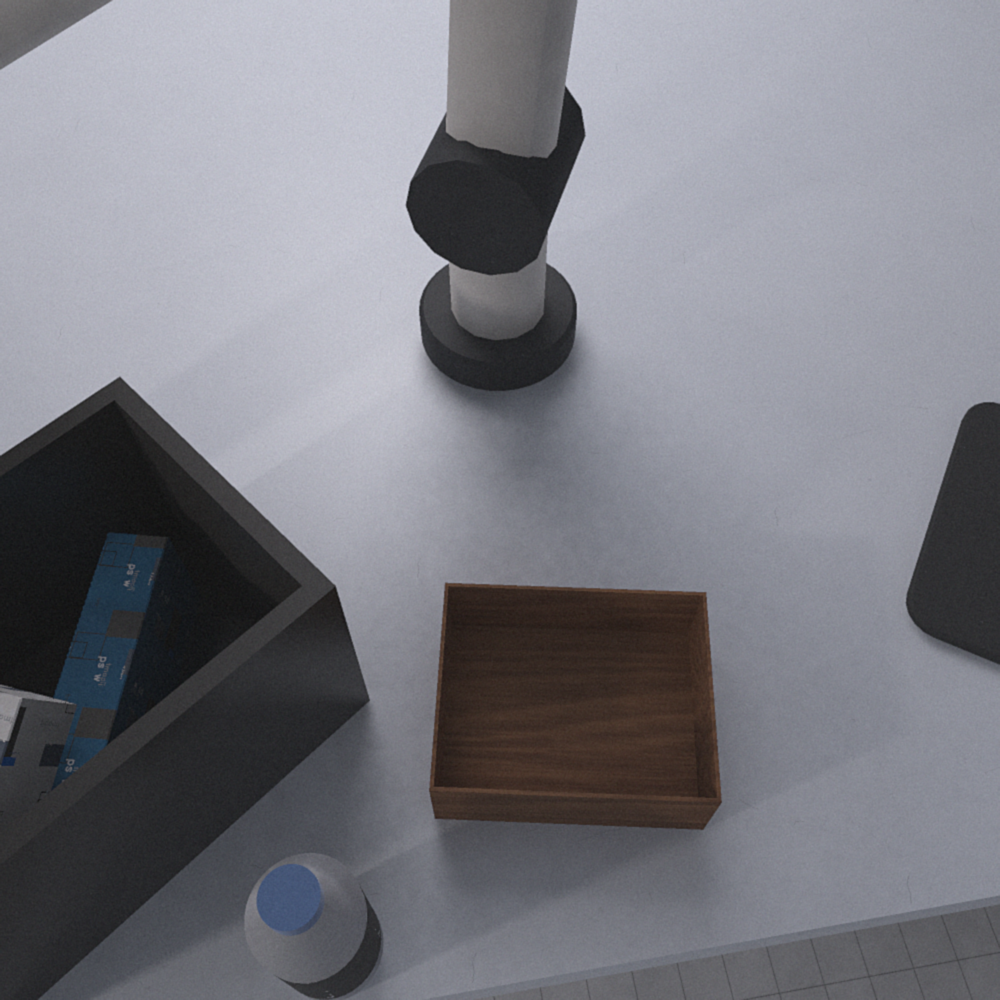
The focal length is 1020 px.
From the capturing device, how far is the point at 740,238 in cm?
91.4

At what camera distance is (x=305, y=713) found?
61.8 centimetres

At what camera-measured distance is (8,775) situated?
52.3 centimetres

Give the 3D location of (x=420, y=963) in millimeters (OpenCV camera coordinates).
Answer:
(-47, 273, 601)

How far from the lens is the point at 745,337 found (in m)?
0.853

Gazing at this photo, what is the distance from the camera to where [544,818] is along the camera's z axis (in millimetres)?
634

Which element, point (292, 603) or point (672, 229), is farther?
point (672, 229)

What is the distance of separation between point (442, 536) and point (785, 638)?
10.01 inches

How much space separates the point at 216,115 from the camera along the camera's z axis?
39.41 inches

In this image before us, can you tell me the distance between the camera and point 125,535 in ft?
2.136

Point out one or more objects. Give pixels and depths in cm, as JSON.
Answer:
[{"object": "bin", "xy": [575, 707], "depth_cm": 68.1}]

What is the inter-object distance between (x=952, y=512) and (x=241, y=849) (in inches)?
21.61

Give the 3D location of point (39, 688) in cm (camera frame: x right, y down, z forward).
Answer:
(-31.0, 12.7, 68.7)

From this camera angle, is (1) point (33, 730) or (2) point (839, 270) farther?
(2) point (839, 270)

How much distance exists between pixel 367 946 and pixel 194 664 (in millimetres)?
241

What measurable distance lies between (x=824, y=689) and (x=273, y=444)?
444 mm

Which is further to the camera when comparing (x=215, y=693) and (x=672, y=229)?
(x=672, y=229)

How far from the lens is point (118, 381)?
61.3 centimetres
